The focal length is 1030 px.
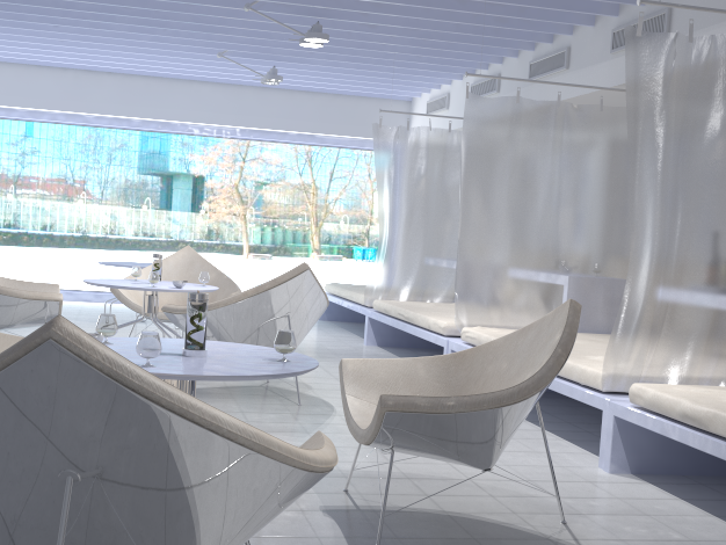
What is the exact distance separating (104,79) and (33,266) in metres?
2.86

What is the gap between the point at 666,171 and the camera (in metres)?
4.33

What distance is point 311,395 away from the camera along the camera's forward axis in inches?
228

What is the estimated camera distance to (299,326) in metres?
5.67

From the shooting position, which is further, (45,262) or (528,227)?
(45,262)

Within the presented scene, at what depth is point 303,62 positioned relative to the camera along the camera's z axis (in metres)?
9.47

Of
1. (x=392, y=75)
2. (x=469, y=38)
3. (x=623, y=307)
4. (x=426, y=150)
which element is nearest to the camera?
(x=623, y=307)

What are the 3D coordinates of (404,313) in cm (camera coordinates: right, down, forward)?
(30, 30, 756)

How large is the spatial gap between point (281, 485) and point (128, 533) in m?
0.29

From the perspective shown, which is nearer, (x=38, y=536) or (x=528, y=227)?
(x=38, y=536)

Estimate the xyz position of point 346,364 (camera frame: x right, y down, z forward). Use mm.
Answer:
(-62, 335, 3732)

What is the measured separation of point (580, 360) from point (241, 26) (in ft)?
14.0

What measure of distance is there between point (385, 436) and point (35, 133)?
10352 mm

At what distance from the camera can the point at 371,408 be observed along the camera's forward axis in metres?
3.58

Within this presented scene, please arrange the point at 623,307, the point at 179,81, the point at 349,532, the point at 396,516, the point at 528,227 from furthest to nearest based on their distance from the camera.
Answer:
1. the point at 179,81
2. the point at 528,227
3. the point at 623,307
4. the point at 396,516
5. the point at 349,532

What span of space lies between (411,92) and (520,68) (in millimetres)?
2878

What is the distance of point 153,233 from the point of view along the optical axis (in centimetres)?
1272

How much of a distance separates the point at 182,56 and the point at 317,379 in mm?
4355

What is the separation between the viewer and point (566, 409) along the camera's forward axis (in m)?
5.95

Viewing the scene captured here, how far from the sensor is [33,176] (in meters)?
12.4

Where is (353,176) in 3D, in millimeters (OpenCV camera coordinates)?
(-130, -1232, 13262)

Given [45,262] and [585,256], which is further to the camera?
[45,262]

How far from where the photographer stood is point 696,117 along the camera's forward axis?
4.40 m
